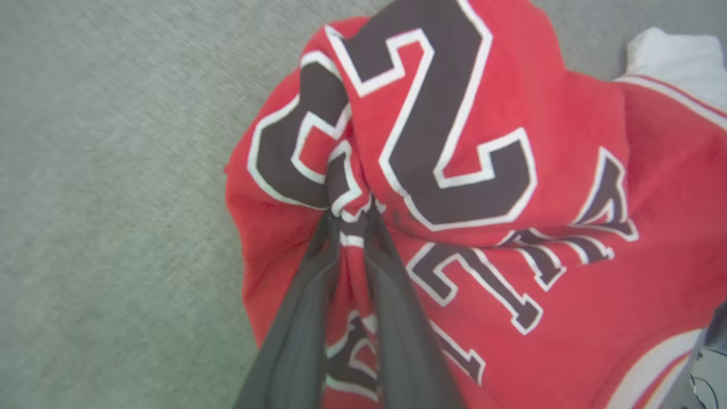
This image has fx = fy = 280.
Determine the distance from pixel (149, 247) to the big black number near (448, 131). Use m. I'd say 0.111 m.
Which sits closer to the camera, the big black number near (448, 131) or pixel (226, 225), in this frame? The big black number near (448, 131).
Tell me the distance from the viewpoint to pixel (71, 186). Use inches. About 3.9 in from the camera.
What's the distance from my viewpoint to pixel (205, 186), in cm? 10.5 cm from the camera.
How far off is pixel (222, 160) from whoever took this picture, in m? Pixel (222, 160) sits about 0.107 m away.
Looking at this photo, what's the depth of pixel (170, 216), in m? 0.101 m.
